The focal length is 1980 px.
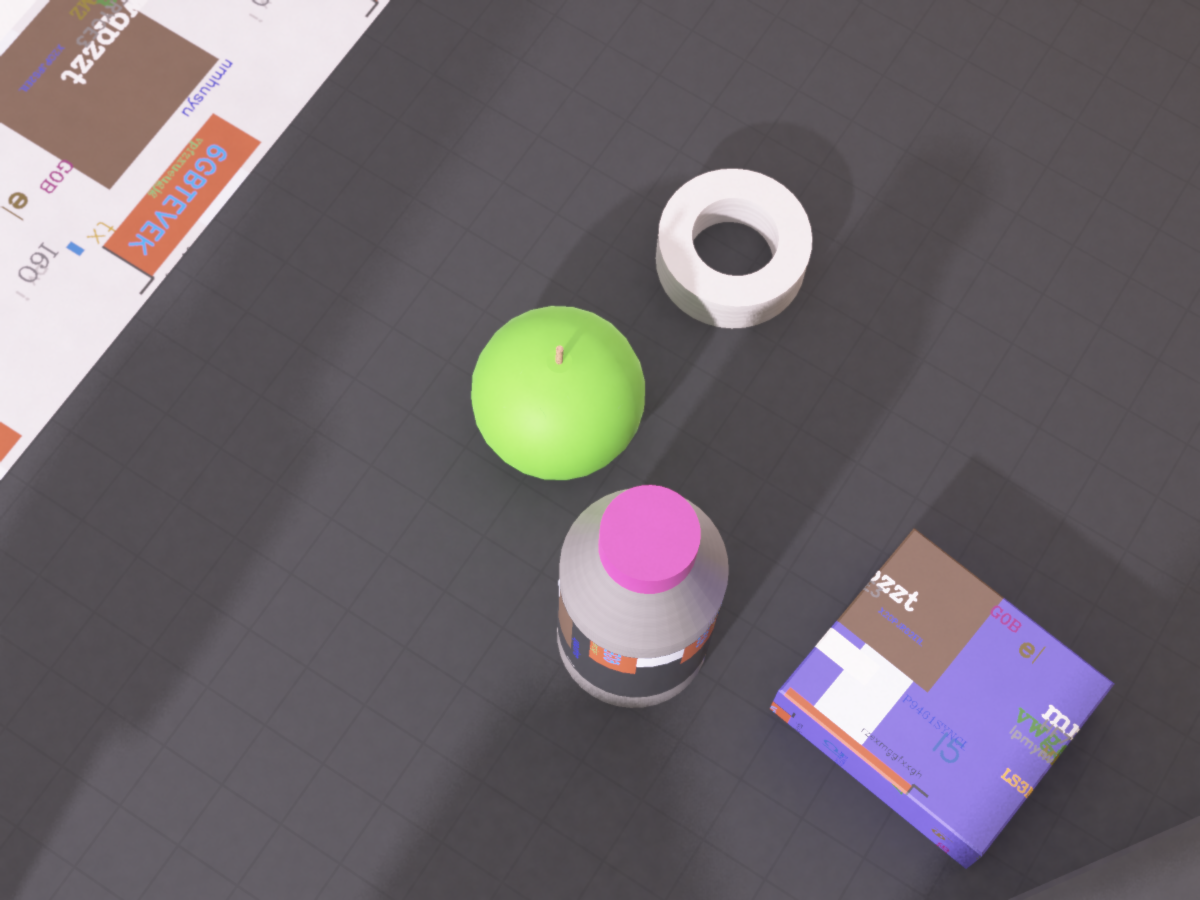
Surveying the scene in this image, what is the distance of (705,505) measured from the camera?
0.70 meters

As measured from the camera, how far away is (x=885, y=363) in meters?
0.73

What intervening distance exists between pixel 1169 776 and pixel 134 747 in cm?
35.2

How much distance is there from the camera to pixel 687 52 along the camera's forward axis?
0.77m

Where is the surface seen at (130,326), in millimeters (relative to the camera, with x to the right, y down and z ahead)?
(-172, -45, 723)

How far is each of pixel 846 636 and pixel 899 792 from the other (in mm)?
54

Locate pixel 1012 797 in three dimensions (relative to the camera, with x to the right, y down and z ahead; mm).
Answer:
(134, 113, 644)

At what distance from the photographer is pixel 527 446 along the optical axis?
66.8 centimetres

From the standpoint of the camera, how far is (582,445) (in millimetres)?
667

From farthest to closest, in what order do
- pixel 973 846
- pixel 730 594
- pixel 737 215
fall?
pixel 737 215
pixel 730 594
pixel 973 846

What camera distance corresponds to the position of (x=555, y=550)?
27.47 inches

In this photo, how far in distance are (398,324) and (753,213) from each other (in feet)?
0.45

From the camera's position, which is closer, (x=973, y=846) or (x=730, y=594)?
(x=973, y=846)

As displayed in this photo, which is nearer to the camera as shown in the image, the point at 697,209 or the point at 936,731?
the point at 936,731

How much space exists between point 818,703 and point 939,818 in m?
0.05

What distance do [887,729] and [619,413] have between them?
0.452ft

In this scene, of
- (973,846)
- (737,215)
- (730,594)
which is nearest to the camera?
(973,846)

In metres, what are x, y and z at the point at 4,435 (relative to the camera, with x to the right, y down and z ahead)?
(-0.423, -0.010, 1.404)

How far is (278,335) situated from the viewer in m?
0.72

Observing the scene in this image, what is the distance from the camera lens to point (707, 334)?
2.393ft

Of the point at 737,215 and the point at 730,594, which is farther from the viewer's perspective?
the point at 737,215

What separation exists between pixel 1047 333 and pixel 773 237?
10.8 cm

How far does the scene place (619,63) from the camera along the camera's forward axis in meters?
0.77
